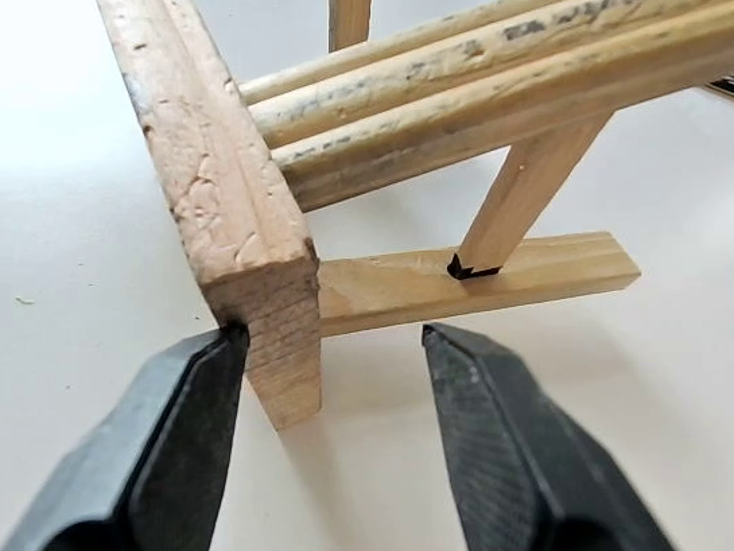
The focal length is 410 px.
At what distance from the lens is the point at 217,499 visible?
76mm

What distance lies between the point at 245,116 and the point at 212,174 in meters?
0.02

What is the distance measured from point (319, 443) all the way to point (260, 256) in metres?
0.12

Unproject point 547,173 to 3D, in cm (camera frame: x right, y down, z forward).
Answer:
(5.2, -2.9, 12.4)

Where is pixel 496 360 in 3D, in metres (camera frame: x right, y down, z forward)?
(0.023, 0.015, 0.074)

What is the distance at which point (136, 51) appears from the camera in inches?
3.86

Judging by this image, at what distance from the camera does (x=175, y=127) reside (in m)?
0.09

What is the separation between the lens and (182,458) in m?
0.06

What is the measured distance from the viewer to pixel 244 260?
0.07m

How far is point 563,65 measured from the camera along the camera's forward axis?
9.4cm

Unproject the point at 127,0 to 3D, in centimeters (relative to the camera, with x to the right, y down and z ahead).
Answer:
(-6.1, -7.0, 10.8)

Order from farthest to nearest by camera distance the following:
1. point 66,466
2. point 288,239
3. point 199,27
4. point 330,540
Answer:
point 330,540, point 199,27, point 288,239, point 66,466

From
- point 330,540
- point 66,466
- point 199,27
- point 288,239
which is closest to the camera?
point 66,466

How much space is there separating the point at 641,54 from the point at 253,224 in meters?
0.09

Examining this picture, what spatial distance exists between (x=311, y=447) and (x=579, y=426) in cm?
13.5

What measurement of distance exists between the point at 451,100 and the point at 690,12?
5.5 centimetres

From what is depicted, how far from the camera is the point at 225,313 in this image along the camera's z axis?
0.08 m

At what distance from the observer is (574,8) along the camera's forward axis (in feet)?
0.33

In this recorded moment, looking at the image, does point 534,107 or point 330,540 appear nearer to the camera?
point 534,107

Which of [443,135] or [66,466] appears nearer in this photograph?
[66,466]

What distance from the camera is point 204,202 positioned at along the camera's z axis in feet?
0.26

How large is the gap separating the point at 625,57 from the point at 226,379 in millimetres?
108
